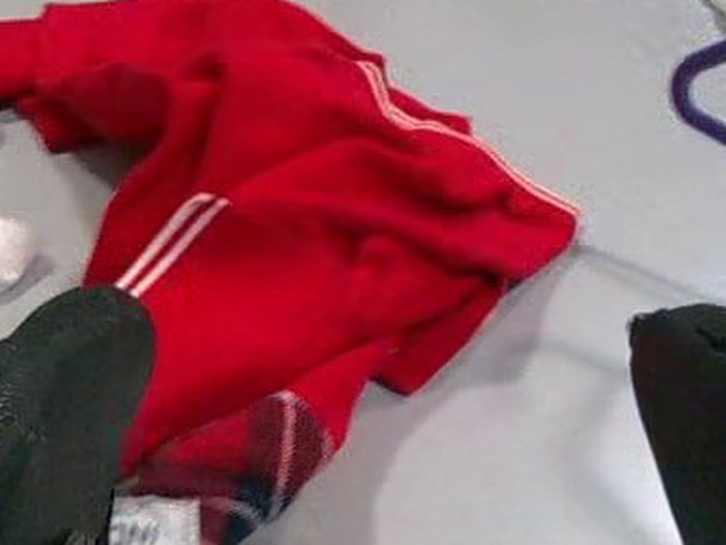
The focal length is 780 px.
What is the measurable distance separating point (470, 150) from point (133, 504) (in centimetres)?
20.6

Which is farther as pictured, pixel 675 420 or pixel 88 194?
pixel 88 194

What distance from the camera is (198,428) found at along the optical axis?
7.20 inches

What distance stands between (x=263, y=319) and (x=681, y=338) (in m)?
0.138

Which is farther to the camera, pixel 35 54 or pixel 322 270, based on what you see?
pixel 35 54

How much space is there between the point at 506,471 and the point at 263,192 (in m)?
0.111

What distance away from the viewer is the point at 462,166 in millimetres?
297

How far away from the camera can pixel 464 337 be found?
0.256 metres

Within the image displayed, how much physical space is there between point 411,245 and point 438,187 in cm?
4.1

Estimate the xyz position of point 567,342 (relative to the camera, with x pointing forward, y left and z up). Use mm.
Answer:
(270, -70, -25)

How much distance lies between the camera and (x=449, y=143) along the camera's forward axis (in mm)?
316

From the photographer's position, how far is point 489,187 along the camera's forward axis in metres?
0.301

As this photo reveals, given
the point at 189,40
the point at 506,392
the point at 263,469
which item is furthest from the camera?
the point at 189,40

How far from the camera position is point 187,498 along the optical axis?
0.170 meters

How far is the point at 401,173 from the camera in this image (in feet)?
0.910

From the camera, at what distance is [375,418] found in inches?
9.32

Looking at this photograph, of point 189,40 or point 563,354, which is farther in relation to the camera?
point 189,40

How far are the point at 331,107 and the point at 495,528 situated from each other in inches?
6.06

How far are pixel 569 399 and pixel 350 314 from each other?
7.8 cm

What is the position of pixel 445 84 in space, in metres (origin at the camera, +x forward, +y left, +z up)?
(0.447, -0.047, 0.107)

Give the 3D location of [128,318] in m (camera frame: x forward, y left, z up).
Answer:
(0.090, 0.028, -0.006)

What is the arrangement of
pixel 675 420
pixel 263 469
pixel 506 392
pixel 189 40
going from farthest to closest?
pixel 189 40 > pixel 506 392 > pixel 263 469 > pixel 675 420

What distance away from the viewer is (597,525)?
0.691ft
